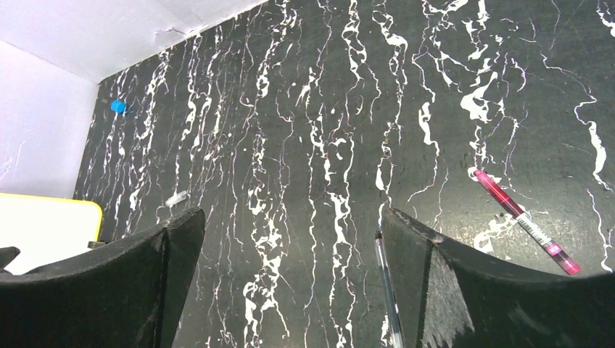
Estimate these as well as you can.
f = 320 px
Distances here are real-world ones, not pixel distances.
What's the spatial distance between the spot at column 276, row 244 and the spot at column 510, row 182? About 279 mm.
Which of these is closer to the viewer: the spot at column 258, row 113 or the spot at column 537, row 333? Should be the spot at column 537, row 333.
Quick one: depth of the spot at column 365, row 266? Close to 352 mm.
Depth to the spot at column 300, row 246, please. I'd say 400 mm.
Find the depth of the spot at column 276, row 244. Close to 419 mm.
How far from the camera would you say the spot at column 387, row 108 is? Roughly 390 mm from the viewpoint.
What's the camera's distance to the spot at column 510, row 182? 301 mm or so.
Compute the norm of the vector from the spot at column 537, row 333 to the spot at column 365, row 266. Best guess: 306 mm.
